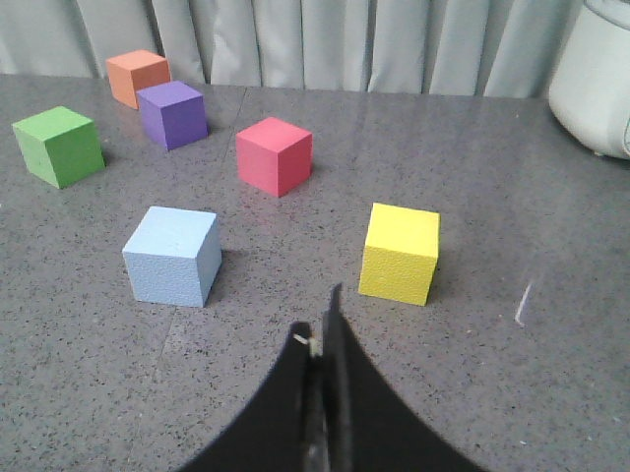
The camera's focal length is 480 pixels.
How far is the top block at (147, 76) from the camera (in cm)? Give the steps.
Actual size ≈ 8.8 cm
Opposite edges: (110, 85), (170, 72)
Apparent size = √((170 - 110)² + (85 - 72)²) = 61 px
Depth = focal length · actual size / apparent size = 480 · 8.8 / 61 = 69.2 cm
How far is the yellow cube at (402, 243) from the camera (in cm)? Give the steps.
Actual size ≈ 8.3 cm
Opposite edges: (393, 299), (408, 208)
Apparent size = √((408 - 393)² + (299 - 208)²) = 92 px
Depth = focal length · actual size / apparent size = 480 · 8.3 / 92 = 43.3 cm
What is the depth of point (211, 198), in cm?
54.2
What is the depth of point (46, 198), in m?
0.529
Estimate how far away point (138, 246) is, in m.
0.388
